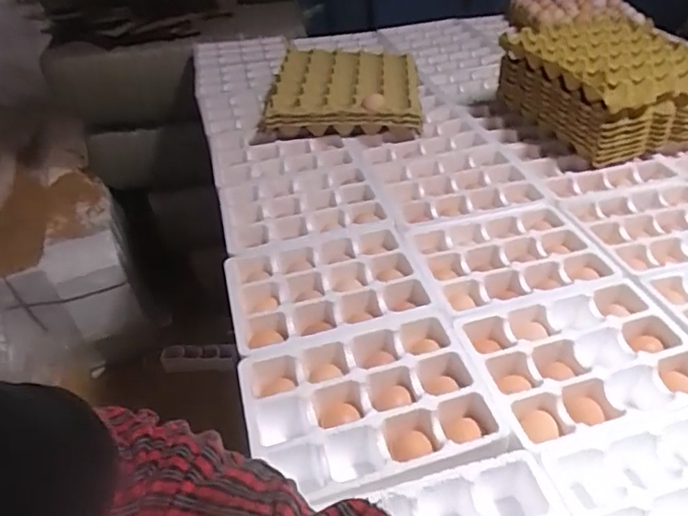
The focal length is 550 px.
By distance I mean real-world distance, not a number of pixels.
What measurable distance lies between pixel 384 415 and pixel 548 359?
21.1cm

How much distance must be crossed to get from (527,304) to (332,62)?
734 millimetres

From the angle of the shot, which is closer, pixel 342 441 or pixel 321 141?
pixel 342 441

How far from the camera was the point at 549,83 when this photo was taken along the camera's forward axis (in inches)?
38.65

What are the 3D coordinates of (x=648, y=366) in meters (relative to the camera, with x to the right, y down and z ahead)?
(0.333, 0.119, 0.577)

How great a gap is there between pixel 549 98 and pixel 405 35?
2.573 ft

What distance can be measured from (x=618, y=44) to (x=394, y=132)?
0.472 m

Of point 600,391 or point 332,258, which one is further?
point 332,258

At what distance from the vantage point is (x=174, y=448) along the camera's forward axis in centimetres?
35.0

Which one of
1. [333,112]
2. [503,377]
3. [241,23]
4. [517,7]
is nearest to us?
[503,377]

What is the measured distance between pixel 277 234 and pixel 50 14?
5.487ft

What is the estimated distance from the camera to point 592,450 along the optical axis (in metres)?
0.495

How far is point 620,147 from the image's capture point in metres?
0.901

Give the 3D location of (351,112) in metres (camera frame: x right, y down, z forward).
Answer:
(0.015, -0.272, 1.020)

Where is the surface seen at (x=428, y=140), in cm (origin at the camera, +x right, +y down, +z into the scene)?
(15.9, -22.1, 102.2)

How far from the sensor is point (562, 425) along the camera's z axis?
20.98 inches

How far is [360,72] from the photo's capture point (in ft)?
3.854

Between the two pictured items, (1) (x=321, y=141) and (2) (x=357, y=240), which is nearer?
(2) (x=357, y=240)

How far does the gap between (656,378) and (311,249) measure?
1.499ft

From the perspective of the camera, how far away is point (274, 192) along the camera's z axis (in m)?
0.915

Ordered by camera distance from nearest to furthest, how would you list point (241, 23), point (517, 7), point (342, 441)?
point (342, 441) < point (517, 7) < point (241, 23)

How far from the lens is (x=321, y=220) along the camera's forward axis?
833 mm

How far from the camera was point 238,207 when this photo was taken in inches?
34.63
